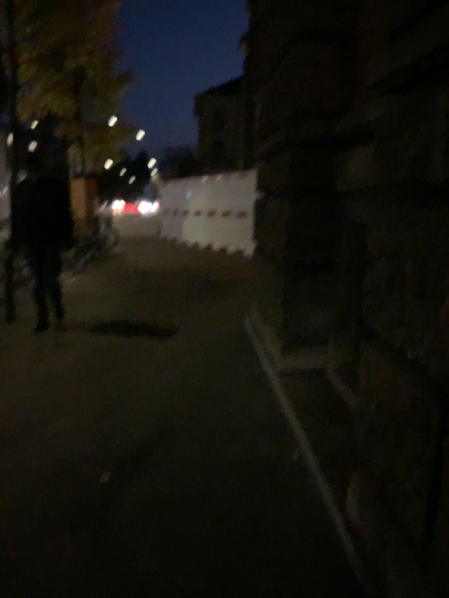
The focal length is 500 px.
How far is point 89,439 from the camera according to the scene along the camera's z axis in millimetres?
2902

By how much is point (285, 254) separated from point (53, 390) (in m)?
1.96

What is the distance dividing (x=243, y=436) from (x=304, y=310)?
1.15 metres

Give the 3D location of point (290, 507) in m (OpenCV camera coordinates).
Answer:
(0.30, 0.96, 2.23)

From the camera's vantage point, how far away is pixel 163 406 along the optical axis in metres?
3.36

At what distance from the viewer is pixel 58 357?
14.6 ft

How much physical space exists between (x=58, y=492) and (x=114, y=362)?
77.8 inches

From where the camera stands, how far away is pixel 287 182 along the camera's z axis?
356 cm

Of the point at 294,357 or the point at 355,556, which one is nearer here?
the point at 355,556

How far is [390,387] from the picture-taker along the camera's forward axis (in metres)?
1.64

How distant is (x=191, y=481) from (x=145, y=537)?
45 cm

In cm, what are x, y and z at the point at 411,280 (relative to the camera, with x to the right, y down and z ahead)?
(55, -4, 146)

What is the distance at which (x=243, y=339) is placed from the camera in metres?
4.88

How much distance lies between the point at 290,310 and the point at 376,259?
6.34 feet

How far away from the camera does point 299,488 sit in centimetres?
238

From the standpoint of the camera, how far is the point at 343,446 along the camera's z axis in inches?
103

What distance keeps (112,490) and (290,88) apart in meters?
2.77

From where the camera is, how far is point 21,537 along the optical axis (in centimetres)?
206

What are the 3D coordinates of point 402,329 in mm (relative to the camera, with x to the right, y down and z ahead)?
(542, 112, 1522)
